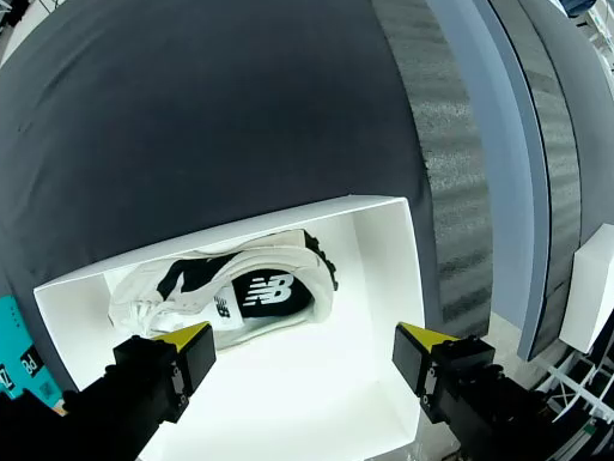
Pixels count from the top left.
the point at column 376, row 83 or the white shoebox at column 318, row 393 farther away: The white shoebox at column 318, row 393.
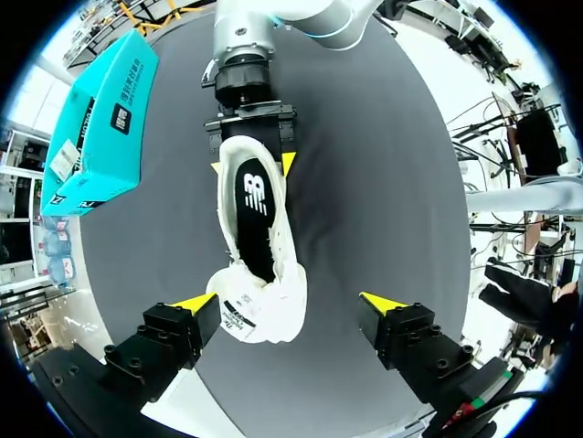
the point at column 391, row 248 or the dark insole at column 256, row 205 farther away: The point at column 391, row 248.
